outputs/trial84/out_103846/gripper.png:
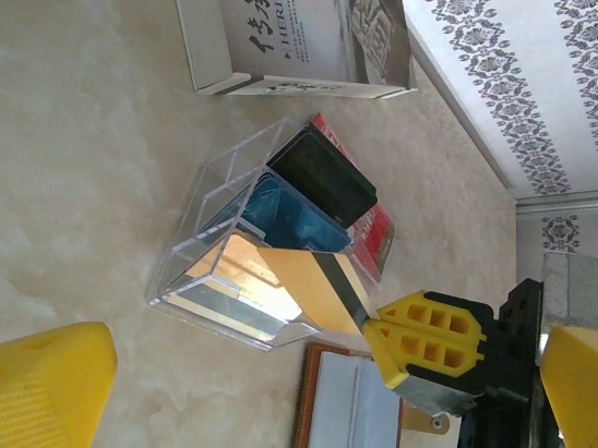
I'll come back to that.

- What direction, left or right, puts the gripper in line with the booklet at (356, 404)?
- Looks like right.
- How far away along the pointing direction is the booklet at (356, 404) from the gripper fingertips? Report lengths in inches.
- 6.9 inches.
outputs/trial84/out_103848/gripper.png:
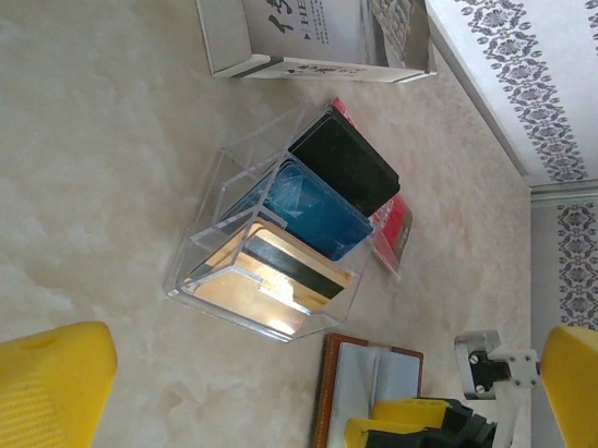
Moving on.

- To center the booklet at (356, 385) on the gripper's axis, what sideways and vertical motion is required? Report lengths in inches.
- Approximately 0.9 inches right and 8.5 inches down.
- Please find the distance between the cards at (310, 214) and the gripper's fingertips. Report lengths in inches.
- About 6.4 inches straight-line.
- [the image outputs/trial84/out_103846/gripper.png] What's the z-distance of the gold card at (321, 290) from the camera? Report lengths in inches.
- Around 9.4 inches.
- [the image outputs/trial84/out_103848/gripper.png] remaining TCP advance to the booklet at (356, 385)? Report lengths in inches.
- 6.6 inches or so.
